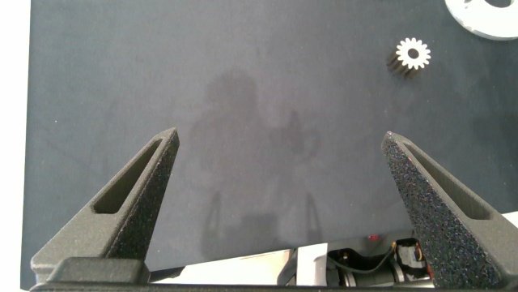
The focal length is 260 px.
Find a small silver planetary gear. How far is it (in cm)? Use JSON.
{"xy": [409, 57], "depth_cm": 31.9}
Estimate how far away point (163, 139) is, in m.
0.111
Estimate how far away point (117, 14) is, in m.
0.347
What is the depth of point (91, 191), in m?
0.299
